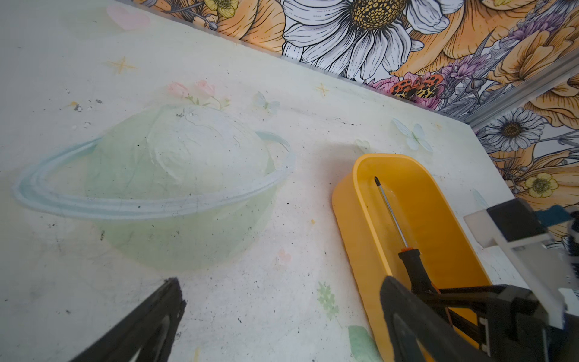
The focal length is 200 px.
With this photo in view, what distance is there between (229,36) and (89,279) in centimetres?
40.0

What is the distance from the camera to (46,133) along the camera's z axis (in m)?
0.188

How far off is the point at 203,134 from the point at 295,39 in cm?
28.0

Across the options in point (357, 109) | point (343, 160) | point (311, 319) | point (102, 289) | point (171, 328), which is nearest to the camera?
point (171, 328)

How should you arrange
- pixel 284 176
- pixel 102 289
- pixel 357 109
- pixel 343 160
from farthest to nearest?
pixel 357 109
pixel 343 160
pixel 284 176
pixel 102 289

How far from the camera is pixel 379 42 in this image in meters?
0.427

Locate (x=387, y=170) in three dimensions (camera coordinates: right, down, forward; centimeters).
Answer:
(15.7, -0.9, 31.0)

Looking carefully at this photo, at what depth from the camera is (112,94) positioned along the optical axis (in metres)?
0.231

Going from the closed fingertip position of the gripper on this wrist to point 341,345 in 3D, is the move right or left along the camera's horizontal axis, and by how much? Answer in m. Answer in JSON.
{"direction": "right", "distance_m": 0.059}

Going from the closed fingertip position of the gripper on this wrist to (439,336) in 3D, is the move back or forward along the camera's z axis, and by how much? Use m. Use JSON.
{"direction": "back", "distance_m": 0.031}

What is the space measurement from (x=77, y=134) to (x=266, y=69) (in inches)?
10.91

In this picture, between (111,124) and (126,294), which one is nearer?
(126,294)

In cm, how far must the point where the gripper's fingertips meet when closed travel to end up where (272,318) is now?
12.7

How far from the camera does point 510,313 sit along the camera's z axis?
17.3cm

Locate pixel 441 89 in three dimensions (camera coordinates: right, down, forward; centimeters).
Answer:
(44.9, -23.2, 57.8)

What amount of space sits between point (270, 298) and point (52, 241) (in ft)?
0.607

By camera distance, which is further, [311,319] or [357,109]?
[357,109]

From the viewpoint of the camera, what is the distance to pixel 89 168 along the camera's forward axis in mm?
189

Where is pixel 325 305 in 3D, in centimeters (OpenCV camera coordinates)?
(4.5, 13.2, 22.1)

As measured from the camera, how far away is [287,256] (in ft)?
0.747

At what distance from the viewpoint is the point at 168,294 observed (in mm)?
84

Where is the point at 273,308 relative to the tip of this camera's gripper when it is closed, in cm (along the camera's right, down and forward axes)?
(-1.0, 7.1, 10.4)

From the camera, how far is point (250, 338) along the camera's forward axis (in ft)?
0.597

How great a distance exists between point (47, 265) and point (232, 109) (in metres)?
0.230

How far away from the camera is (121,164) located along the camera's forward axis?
201 mm

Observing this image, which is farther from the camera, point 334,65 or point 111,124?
point 334,65

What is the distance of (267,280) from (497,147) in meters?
0.911
